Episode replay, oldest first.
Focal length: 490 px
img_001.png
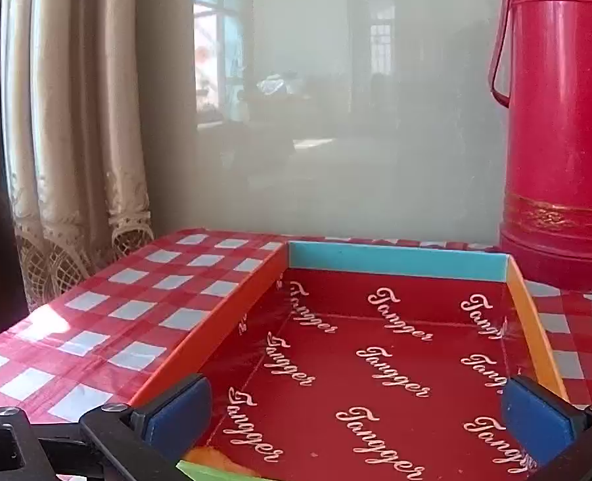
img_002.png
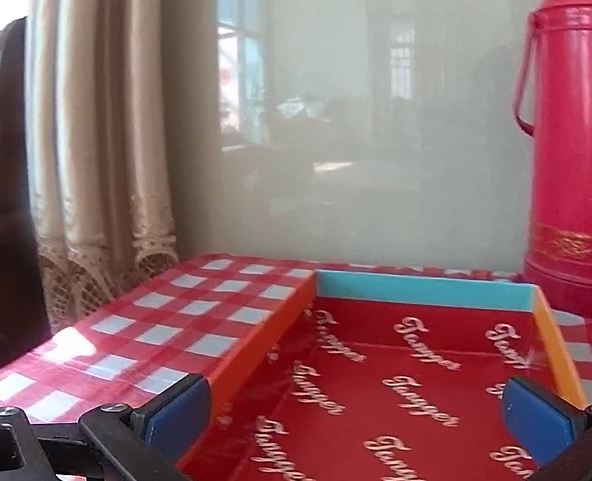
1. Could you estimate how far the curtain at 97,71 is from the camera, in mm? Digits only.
585
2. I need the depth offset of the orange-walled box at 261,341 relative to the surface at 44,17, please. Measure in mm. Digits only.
-279
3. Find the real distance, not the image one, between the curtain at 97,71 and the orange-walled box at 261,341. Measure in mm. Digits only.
483
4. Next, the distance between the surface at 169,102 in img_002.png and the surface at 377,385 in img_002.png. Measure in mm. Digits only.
539
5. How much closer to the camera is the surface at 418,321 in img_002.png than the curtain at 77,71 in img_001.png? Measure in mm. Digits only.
223
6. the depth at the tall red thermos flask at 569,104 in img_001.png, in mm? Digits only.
360
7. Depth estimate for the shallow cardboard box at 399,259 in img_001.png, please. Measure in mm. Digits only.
353
